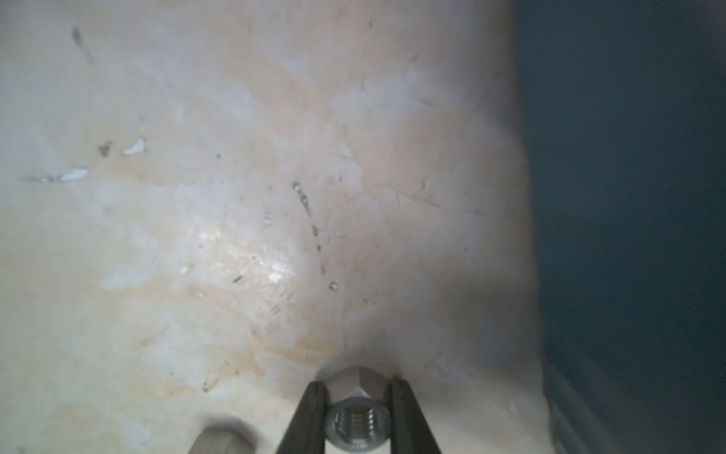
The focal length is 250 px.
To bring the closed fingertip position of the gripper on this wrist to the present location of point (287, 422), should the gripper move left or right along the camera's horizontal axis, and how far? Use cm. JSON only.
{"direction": "left", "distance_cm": 2.8}

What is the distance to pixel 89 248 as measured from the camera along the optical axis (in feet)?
0.272

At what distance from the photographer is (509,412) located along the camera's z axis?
0.323 ft

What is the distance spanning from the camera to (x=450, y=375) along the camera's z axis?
0.309ft

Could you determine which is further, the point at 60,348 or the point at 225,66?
the point at 60,348

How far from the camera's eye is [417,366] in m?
0.093

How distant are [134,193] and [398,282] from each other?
87 mm

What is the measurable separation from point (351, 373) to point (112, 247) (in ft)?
0.292

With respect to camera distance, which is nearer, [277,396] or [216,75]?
[216,75]

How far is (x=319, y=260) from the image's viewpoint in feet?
0.272

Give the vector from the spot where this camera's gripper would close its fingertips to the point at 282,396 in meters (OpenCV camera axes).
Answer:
(-0.030, 0.005, 0.003)

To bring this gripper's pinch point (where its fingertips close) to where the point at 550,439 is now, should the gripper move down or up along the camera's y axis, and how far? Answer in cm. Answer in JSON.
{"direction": "down", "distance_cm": 2.3}

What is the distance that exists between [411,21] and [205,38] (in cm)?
5.4

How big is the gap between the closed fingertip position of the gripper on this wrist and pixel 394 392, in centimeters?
1.5

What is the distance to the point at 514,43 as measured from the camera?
0.067 metres

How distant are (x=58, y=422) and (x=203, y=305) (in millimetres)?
86

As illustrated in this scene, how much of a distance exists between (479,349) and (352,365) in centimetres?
4.6

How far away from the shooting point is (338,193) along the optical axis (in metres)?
0.077

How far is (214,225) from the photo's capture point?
80mm

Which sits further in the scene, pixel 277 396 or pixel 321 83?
pixel 277 396

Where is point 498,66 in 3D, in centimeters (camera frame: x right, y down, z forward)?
(3.8, -4.4, 6.8)

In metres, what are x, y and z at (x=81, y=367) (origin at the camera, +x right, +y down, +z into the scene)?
(-0.105, 0.044, 0.096)

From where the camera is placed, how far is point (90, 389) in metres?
0.099

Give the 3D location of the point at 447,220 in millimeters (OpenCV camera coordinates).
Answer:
(28, -6, 79)

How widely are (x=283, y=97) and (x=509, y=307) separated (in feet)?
0.309
